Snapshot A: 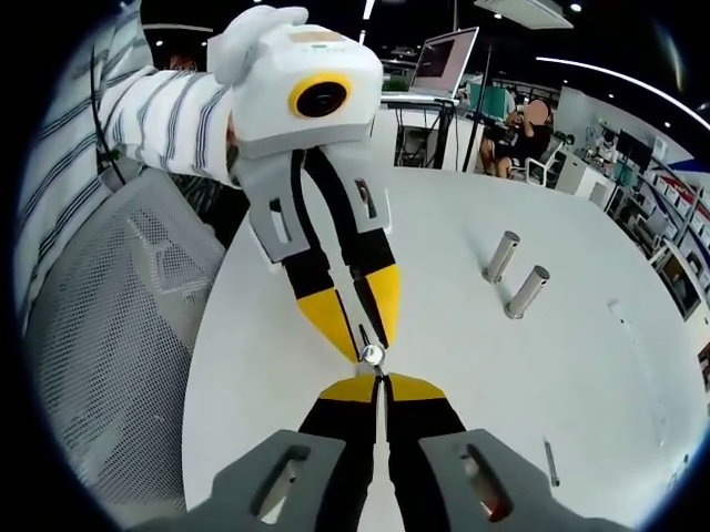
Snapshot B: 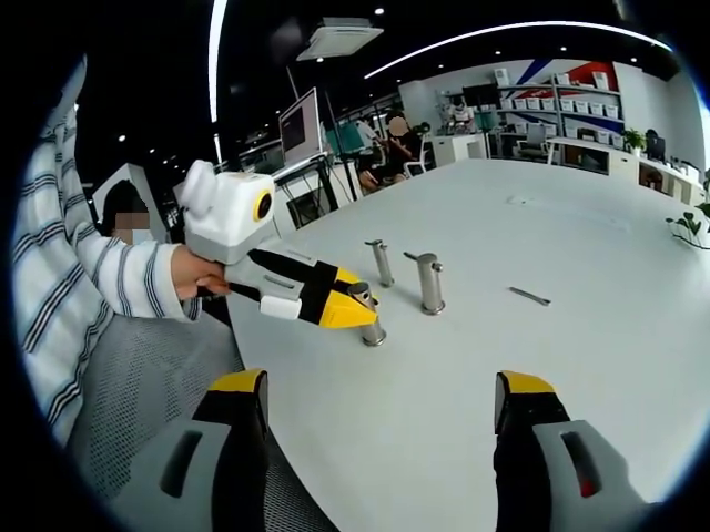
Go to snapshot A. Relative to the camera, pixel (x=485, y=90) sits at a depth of 121.5cm.
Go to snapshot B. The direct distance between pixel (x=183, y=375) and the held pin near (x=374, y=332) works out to 22.1cm.
